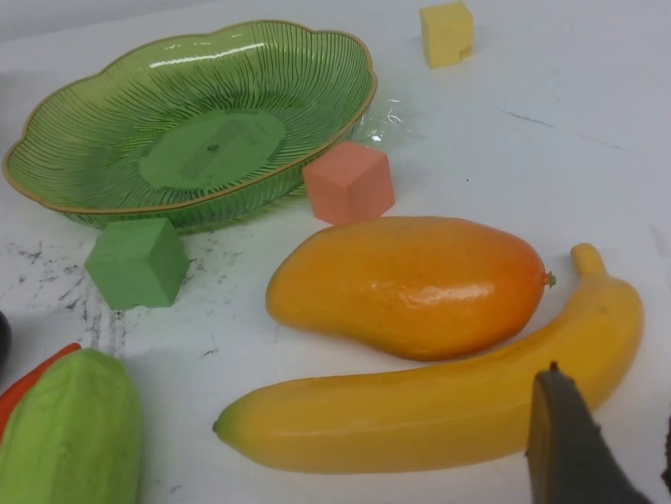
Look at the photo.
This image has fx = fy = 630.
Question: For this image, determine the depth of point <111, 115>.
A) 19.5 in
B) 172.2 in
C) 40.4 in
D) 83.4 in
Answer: A

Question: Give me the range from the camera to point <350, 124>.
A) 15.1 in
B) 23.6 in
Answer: A

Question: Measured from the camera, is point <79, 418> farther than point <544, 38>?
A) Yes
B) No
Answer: B

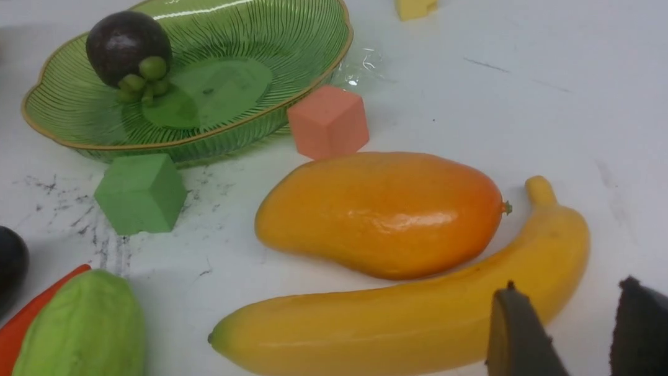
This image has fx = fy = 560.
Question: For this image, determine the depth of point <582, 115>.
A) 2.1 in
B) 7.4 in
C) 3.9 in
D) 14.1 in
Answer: D

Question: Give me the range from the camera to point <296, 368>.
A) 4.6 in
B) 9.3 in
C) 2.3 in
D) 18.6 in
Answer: B

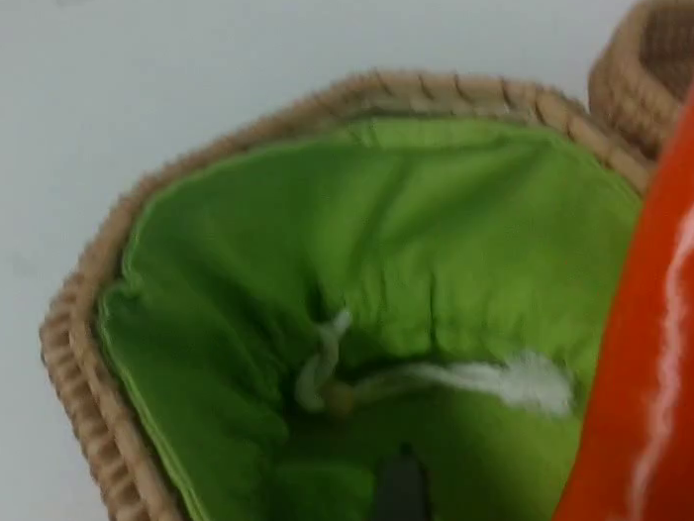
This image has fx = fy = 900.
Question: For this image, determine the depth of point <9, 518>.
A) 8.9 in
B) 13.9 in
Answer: B

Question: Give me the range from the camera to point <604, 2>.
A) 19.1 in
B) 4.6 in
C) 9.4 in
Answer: A

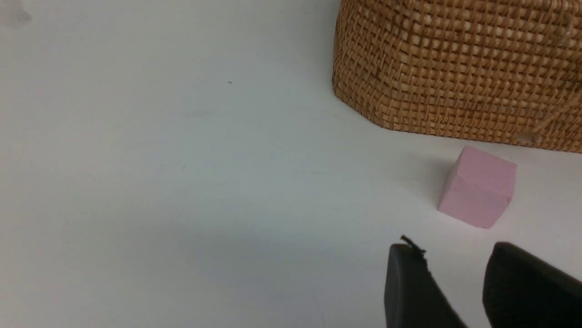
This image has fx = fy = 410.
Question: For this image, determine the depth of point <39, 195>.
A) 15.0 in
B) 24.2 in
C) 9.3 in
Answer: C

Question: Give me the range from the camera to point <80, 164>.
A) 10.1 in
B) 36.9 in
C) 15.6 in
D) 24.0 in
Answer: A

